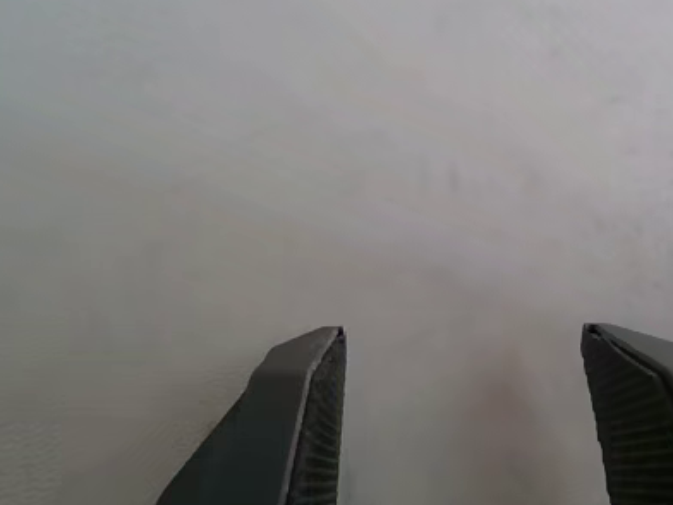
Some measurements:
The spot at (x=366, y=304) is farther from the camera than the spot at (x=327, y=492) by 0.04 meters.
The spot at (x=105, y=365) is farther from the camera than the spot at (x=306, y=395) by 0.03 meters.
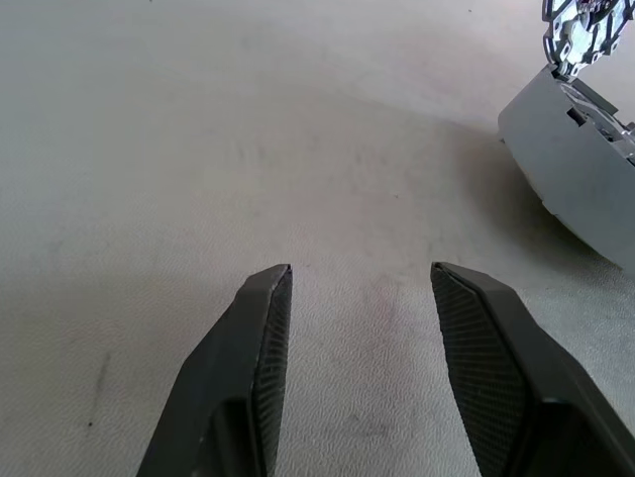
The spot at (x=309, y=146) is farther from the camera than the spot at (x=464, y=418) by 0.08 meters.
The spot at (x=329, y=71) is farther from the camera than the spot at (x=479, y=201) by 0.04 meters.
